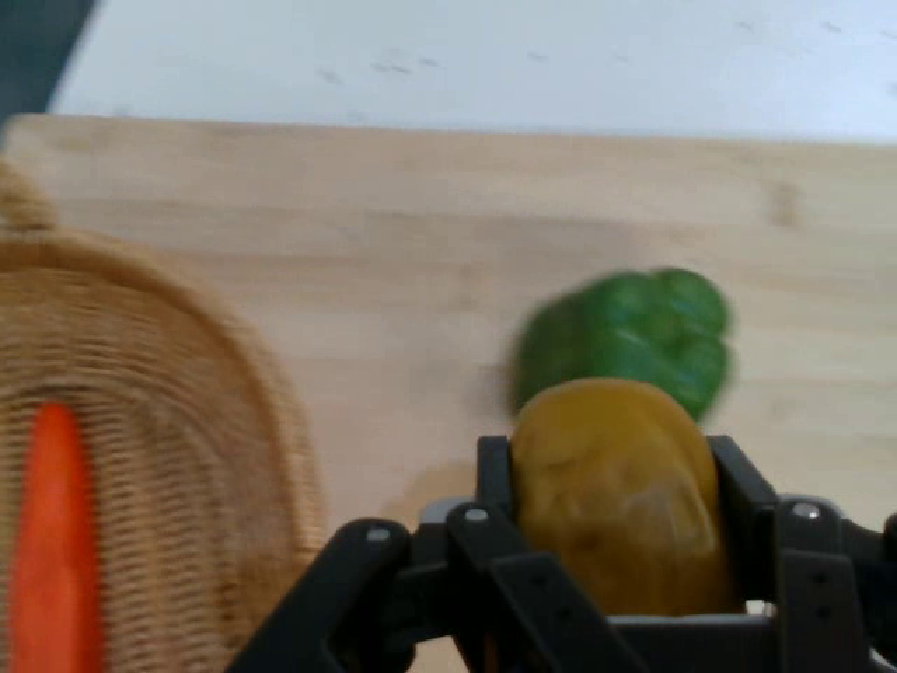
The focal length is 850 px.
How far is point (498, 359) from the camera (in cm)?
37.3
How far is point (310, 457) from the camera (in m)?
0.294
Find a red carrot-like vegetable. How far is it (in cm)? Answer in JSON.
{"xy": [56, 547], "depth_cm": 32.1}
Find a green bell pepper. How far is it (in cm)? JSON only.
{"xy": [630, 337], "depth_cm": 29.1}
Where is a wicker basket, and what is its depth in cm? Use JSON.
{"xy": [168, 422], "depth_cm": 35.5}
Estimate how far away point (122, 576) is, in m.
0.335
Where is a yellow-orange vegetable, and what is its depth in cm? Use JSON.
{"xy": [624, 490], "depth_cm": 14.8}
